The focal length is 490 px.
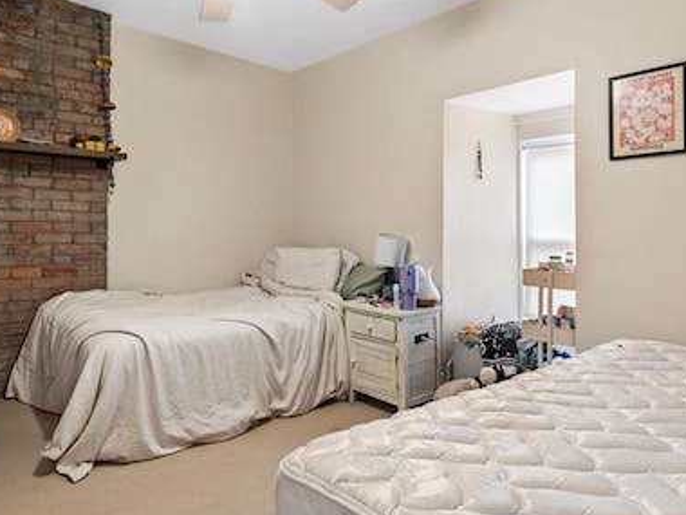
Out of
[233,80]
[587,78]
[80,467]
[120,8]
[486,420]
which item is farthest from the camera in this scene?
[233,80]

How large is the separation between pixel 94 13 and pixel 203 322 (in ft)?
7.87

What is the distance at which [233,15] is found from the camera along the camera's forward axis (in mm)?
3239

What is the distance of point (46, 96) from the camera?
310 cm

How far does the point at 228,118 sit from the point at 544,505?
12.5 feet

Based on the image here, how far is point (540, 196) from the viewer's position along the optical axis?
144 inches

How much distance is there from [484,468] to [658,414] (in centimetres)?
67

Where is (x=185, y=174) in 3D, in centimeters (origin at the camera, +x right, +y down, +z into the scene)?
(-132, -69, 387)

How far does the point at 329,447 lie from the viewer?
3.78ft

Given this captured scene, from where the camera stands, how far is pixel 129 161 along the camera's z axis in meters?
3.55

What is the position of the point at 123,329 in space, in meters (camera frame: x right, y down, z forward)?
(-1.12, 0.36, 2.39)

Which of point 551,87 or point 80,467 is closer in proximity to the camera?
point 80,467

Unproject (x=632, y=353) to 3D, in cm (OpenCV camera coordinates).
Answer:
(115, 37, 215)

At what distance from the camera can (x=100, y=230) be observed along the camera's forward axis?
3.41 m

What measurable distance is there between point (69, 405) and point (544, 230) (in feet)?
10.4

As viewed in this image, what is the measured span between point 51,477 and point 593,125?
10.3 feet

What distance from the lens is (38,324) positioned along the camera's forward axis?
2.95 m

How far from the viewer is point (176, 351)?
245 centimetres

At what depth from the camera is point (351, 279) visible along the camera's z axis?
11.9ft

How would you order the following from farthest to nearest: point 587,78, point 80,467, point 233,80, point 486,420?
1. point 233,80
2. point 587,78
3. point 80,467
4. point 486,420

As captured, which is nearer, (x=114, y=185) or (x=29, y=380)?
(x=29, y=380)

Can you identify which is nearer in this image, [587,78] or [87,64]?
[587,78]

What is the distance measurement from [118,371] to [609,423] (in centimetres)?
196
